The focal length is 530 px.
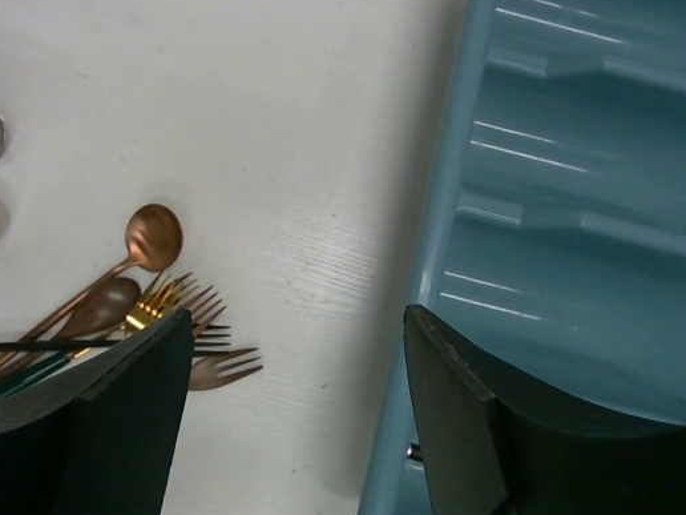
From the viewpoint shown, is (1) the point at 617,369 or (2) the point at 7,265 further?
(1) the point at 617,369

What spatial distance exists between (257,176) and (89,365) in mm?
328

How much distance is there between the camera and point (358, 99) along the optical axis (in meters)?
0.434

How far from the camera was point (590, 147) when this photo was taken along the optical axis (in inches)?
16.66

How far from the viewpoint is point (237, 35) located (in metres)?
0.433

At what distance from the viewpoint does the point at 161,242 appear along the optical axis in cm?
37.8

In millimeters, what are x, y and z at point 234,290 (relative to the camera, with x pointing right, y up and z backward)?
(-83, -25, -397)

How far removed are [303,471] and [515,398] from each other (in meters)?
0.331

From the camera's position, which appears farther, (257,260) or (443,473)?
(257,260)

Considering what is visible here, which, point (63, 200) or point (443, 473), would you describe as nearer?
point (443, 473)

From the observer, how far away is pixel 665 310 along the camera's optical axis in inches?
16.23

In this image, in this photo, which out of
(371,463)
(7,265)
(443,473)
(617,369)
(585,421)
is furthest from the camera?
(617,369)

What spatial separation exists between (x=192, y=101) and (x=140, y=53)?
0.201 ft

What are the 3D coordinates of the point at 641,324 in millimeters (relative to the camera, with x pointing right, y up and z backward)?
(230, -51, -414)

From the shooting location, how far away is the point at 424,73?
44.4 centimetres

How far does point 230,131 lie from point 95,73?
122mm

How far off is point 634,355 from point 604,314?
39 mm

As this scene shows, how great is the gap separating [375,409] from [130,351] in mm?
310

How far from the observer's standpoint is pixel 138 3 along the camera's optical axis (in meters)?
0.429

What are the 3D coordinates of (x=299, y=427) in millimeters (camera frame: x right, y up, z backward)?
(-32, -124, -385)

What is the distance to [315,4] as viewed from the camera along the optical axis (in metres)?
0.445

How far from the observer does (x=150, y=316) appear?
1.253 feet

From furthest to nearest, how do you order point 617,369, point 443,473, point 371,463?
1. point 617,369
2. point 371,463
3. point 443,473
